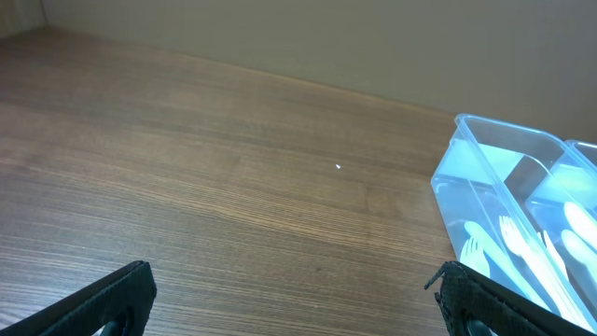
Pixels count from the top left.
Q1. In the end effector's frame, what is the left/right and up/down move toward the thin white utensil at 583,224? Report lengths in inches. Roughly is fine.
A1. right by 12 in, then down by 5 in

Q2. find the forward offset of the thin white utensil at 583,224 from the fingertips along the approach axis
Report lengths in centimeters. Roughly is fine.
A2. 19 cm

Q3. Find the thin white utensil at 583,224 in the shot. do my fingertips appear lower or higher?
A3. lower

